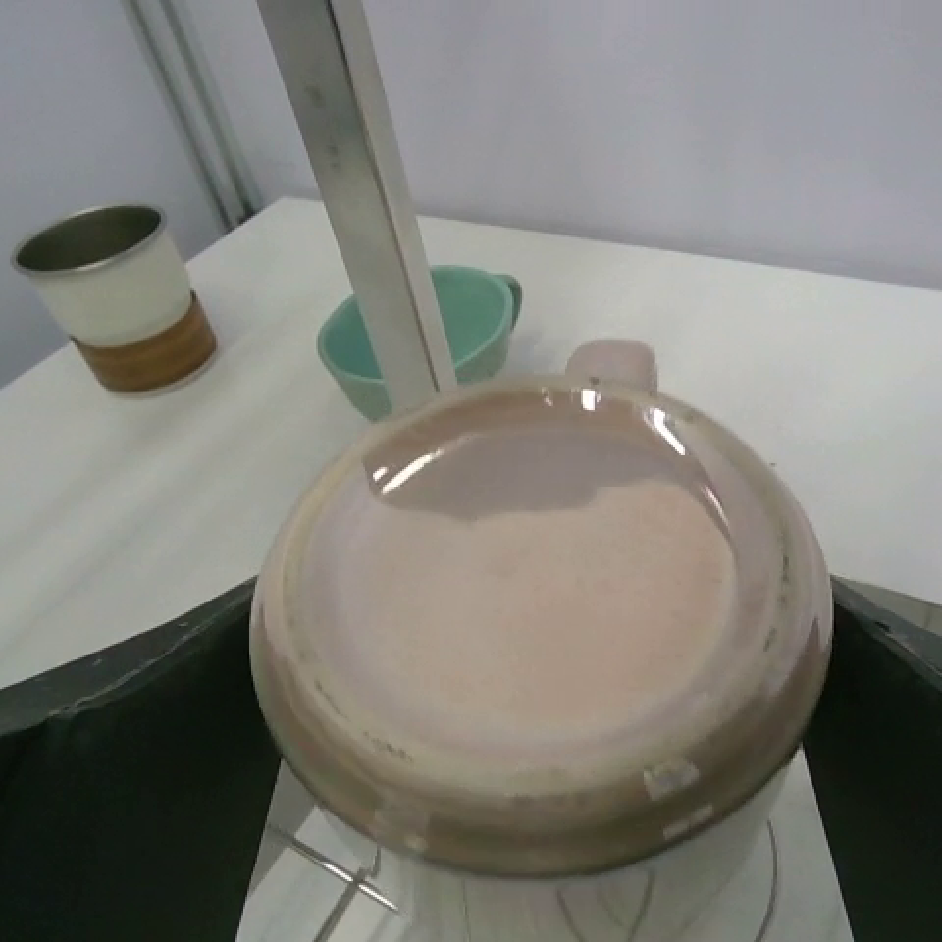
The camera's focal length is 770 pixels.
sideways offset of the green cup from fingertips (cm; positive means right) ... -3.8
distance from camera to the cream mug seen at <540, 613> (cm) ... 9.5
remaining stroke from the gripper tips to the green cup (cm) ... 22.9
